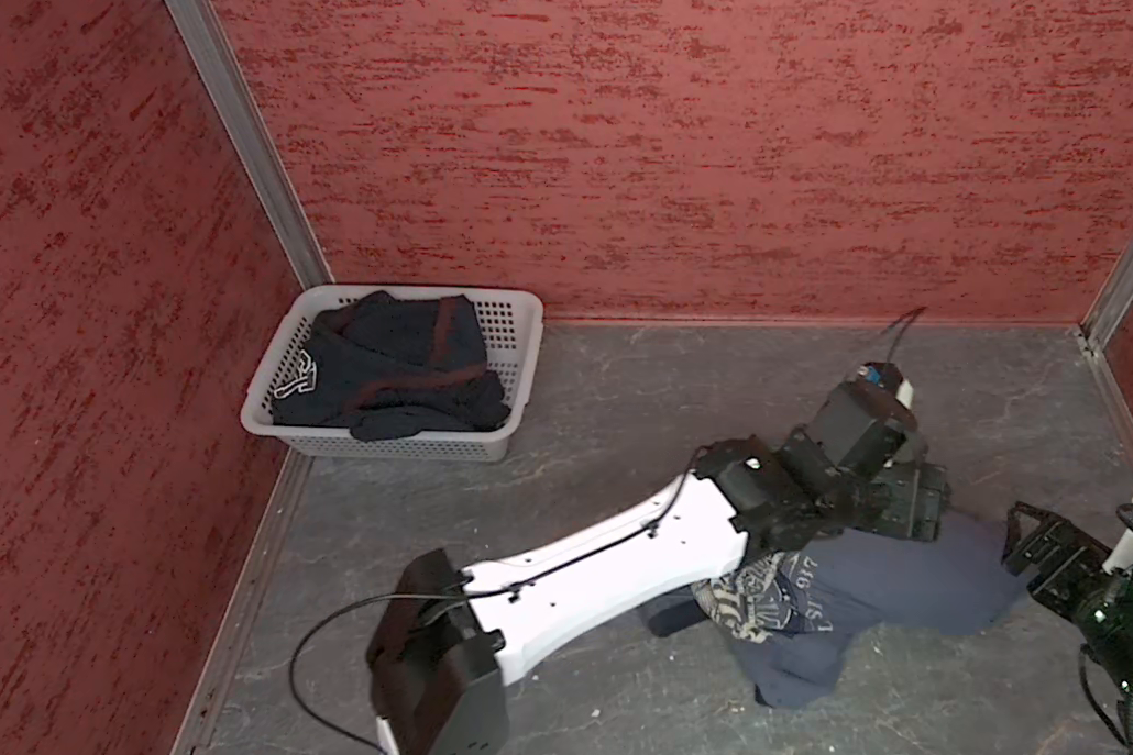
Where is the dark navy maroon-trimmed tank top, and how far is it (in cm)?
(382, 367), 107.5 cm
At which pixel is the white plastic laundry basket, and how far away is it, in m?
(382, 370), 1.070 m
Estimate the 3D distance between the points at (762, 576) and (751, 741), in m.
0.174
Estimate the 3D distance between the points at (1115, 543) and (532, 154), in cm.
89.9
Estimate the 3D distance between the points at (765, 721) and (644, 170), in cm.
69.4
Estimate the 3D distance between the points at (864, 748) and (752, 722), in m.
0.120
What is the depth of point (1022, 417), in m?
1.140
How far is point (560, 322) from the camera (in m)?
1.256
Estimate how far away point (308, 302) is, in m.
1.132
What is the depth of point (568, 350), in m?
1.215
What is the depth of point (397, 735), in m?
0.481
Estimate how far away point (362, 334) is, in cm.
109.8
